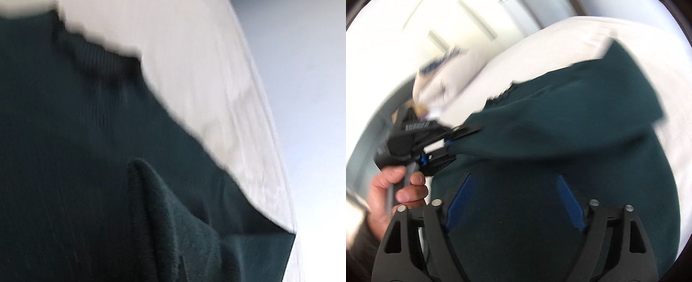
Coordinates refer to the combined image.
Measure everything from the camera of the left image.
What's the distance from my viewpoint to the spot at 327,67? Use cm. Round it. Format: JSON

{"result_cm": 132}

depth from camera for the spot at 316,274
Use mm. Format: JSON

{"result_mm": 1067}

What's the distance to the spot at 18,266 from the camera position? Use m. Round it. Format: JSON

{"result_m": 0.11}

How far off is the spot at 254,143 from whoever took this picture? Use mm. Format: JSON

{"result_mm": 568}

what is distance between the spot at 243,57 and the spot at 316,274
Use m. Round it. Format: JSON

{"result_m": 0.98}

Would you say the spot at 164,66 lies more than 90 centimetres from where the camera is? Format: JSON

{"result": false}

